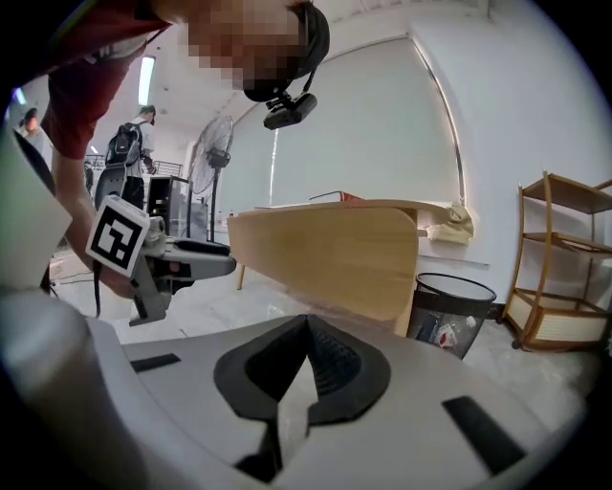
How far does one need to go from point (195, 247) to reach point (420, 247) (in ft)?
2.935

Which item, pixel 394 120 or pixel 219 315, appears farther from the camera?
pixel 394 120

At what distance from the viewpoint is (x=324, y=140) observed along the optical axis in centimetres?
117.5

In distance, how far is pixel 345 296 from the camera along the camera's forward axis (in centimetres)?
14.7

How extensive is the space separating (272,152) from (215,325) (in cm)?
185.7

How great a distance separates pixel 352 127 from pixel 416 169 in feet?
2.124

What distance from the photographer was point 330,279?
0.153 metres

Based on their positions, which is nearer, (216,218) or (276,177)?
(276,177)

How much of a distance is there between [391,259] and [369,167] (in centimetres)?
109.9

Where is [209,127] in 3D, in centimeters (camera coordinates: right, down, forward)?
(-94.6, -110.5, 100.1)

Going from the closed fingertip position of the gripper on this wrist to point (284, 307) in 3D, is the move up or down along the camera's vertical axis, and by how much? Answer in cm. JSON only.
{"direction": "down", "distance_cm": 26.1}

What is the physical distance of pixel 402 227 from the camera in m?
0.115

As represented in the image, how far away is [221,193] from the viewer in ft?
8.397

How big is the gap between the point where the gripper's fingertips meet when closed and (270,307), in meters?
0.625

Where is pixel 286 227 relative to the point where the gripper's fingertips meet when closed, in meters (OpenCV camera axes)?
(-0.023, -0.074, 0.085)

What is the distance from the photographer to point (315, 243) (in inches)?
6.66

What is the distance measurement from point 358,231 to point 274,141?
6.509 feet

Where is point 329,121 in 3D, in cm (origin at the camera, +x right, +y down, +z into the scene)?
(20.0, -116.2, 112.9)

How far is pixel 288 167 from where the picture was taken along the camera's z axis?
145.5 centimetres

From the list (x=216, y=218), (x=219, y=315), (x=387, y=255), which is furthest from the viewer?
(x=216, y=218)

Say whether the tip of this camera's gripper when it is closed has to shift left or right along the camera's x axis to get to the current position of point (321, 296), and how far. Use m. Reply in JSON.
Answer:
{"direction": "right", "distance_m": 0.022}

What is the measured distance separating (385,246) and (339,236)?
0.047m

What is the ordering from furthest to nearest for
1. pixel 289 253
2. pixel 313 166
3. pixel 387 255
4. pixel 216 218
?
pixel 216 218, pixel 313 166, pixel 289 253, pixel 387 255

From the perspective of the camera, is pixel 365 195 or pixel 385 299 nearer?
pixel 385 299

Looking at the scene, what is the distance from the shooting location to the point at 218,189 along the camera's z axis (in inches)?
105.18

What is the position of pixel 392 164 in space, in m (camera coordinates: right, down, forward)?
(0.601, -0.563, 0.872)

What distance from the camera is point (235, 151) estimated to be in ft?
7.288
